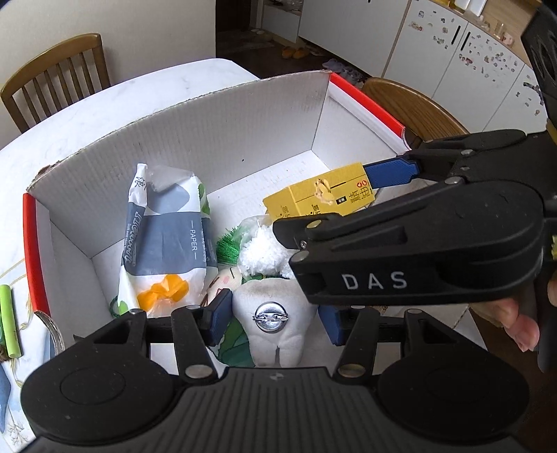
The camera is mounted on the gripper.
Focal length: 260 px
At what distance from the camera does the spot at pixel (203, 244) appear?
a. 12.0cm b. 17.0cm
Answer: b
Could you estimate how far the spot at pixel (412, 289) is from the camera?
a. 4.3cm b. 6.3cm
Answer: b
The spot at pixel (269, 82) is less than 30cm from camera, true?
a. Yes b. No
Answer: a
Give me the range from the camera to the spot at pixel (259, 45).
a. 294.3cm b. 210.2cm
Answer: b
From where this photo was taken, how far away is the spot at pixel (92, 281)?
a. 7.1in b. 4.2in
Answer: a
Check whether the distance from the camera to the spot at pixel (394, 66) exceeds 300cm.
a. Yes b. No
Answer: b
